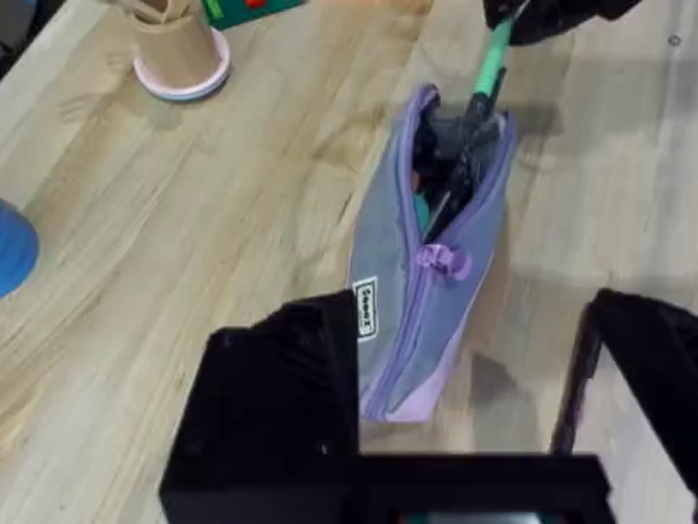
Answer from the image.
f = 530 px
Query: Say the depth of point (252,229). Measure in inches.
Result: Maybe 16.1 in.
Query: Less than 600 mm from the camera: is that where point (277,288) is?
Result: yep
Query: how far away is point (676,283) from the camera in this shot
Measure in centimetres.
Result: I'd estimate 40.2 cm.
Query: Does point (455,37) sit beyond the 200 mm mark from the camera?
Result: yep
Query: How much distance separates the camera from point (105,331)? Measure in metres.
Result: About 0.377 m from the camera.
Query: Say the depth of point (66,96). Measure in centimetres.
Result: 45.3 cm from the camera.
